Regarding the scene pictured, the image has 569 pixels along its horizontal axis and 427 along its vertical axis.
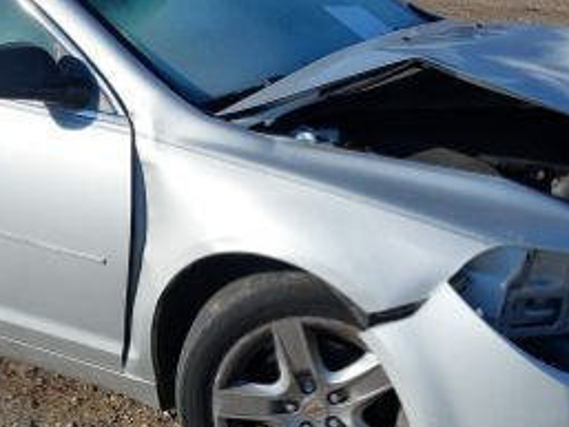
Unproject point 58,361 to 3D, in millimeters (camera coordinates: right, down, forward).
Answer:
(-674, 444, 3502)

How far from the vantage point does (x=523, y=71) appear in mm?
3382

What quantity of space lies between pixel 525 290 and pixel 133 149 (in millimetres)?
1088

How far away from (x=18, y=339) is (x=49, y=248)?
37cm

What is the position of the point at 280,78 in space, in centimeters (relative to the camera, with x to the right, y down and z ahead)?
(-2, -40, 357)

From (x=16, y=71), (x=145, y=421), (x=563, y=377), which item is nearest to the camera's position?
(x=563, y=377)

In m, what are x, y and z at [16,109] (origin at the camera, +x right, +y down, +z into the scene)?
(-0.77, -0.30, 3.35)

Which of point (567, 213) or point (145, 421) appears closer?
point (567, 213)

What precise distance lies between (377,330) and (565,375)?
1.39 ft

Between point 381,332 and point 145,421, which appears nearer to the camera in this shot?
point 381,332

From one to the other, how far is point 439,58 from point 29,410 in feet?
5.57

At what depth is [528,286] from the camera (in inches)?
110

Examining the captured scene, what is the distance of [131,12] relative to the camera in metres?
3.52

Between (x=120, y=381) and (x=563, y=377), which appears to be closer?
(x=563, y=377)

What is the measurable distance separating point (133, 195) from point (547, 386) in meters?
1.18

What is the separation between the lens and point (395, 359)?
2.80 meters

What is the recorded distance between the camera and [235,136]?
3131mm

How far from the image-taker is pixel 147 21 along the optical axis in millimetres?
3526

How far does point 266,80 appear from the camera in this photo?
3.54 meters

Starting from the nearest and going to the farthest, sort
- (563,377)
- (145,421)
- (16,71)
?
(563,377), (16,71), (145,421)

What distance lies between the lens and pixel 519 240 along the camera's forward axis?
9.09 feet

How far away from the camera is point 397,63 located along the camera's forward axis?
3288 mm

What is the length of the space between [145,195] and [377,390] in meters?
0.80
